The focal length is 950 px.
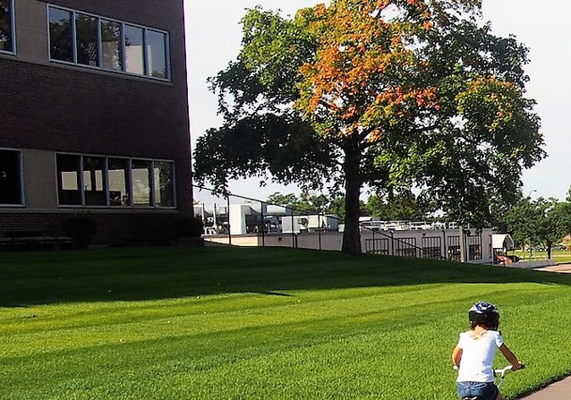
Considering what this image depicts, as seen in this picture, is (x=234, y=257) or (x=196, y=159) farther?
(x=196, y=159)

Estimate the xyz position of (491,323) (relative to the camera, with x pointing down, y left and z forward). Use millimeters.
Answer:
(897, -1497, 6971)

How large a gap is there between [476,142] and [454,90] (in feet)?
6.07

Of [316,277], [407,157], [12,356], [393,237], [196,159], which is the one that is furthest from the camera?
[393,237]

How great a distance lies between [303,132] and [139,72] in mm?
5622

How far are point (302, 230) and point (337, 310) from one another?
19.9 metres

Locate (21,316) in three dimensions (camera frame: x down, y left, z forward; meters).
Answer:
(1.74, 3.94, 14.14)

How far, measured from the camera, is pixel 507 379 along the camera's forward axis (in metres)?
10.9

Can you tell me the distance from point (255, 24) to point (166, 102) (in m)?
4.78

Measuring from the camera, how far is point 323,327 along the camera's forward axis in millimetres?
14451

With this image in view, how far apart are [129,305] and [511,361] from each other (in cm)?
981

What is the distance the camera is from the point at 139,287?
61.4 feet

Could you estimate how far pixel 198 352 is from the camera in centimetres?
1152

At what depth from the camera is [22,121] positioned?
2531cm

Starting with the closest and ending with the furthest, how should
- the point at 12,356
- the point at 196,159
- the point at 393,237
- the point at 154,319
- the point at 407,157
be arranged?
the point at 12,356
the point at 154,319
the point at 407,157
the point at 196,159
the point at 393,237

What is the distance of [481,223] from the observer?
103 ft

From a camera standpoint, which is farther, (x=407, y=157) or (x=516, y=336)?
(x=407, y=157)

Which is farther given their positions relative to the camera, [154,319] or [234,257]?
[234,257]

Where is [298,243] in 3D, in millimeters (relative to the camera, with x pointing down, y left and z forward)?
(1655, -489, 36044)

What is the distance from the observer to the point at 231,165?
3360cm

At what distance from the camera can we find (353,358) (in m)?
11.5

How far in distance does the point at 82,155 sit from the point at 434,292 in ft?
36.9

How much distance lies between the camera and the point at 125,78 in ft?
95.1
